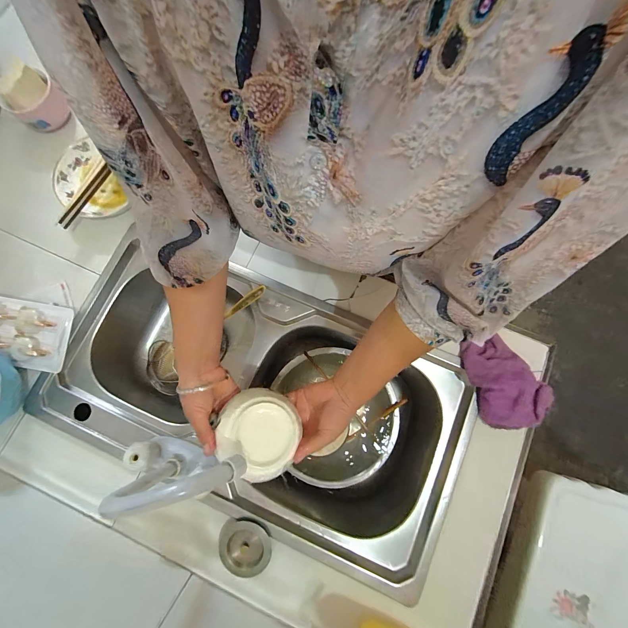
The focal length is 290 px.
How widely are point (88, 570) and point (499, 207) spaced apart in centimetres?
72.1

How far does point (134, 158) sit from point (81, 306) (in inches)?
17.19

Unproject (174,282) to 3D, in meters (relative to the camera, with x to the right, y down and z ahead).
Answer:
(-0.170, -0.039, 0.351)

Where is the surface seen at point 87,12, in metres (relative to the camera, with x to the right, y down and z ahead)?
(-0.126, -0.168, 0.160)

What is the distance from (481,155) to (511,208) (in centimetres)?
3.8

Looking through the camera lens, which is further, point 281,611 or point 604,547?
point 604,547

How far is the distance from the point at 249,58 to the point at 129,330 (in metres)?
0.62

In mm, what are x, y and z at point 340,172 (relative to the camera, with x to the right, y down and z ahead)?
(20, -108, 220)

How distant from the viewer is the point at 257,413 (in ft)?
1.20

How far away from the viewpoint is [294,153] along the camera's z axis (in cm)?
21.2

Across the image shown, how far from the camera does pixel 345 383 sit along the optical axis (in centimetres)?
40.0

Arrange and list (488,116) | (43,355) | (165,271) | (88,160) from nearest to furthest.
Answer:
(488,116) → (165,271) → (43,355) → (88,160)

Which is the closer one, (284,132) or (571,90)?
(571,90)

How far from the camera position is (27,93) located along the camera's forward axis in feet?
1.87

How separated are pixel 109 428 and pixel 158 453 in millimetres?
121

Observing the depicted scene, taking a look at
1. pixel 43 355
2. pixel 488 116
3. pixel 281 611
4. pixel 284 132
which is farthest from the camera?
pixel 43 355

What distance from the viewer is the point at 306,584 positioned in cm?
46.1

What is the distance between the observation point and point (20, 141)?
25.14 inches

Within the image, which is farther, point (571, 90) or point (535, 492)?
point (535, 492)

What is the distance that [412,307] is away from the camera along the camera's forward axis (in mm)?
336

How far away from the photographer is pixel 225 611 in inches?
16.70

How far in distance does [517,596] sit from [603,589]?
22.0cm

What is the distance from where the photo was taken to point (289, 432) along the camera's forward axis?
0.37 m
